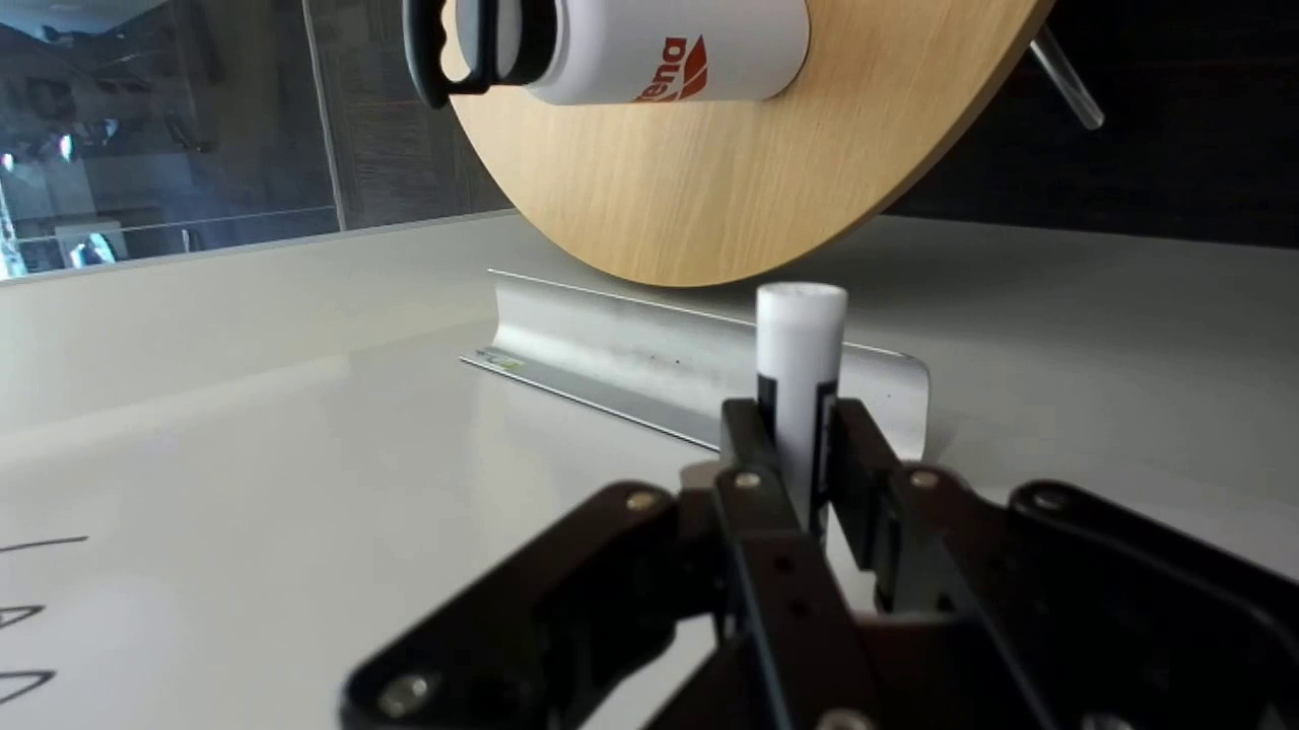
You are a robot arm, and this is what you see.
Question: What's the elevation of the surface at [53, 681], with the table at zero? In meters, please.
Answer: 0.484 m

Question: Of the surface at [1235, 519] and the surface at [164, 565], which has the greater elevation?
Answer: The surface at [164, 565]

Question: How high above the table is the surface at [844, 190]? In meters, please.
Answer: 0.000 m

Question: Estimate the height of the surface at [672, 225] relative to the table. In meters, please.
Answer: 0.000 m

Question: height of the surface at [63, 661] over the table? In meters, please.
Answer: 0.480 m

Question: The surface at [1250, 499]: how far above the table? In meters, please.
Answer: 0.124 m

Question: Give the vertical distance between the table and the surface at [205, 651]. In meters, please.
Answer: 0.449 m

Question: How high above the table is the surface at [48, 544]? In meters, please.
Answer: 0.471 m

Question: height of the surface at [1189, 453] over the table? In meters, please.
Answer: 0.090 m

